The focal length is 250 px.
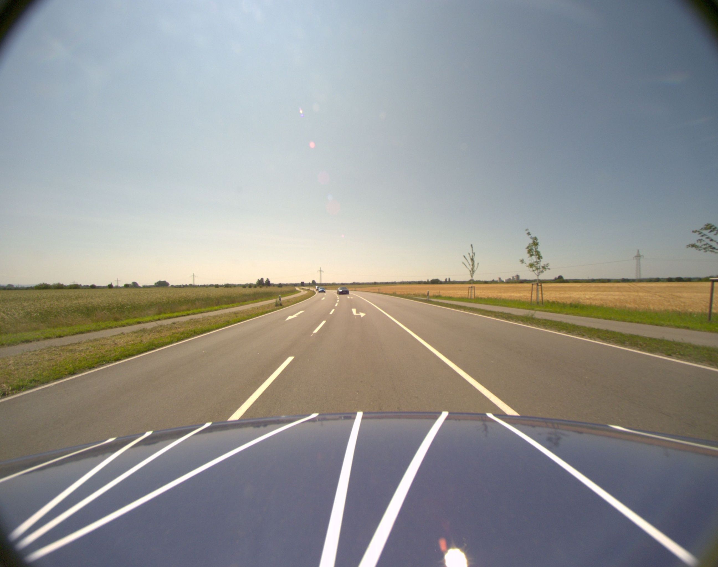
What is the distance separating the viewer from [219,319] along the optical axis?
14.8 metres

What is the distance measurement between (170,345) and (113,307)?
38.9ft

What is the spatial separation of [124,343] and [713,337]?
19586mm

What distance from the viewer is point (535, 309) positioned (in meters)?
17.1

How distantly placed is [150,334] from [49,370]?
489 centimetres

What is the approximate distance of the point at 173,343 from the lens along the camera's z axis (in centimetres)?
821

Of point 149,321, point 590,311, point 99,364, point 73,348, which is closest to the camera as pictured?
point 99,364

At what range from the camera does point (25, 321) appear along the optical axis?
1159 cm

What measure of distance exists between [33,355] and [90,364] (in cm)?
329

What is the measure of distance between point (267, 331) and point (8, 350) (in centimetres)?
863

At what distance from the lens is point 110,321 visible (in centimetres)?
1452

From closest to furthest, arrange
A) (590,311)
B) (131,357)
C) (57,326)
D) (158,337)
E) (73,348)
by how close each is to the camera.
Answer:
1. (131,357)
2. (73,348)
3. (158,337)
4. (57,326)
5. (590,311)

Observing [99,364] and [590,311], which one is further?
[590,311]

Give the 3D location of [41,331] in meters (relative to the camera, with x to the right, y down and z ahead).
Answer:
(-14.44, 2.05, 11.40)

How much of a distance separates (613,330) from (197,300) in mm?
27395

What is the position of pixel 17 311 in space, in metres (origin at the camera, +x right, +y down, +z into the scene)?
(-16.53, 1.24, 12.17)

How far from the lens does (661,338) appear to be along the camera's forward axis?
7.95 metres

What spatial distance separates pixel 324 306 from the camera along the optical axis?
862 inches

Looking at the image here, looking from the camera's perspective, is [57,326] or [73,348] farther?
[57,326]

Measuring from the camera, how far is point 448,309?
53.2ft

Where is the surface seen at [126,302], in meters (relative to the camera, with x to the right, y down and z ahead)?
(-15.06, 1.03, 16.20)

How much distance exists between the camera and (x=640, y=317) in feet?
40.5

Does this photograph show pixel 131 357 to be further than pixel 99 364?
Yes
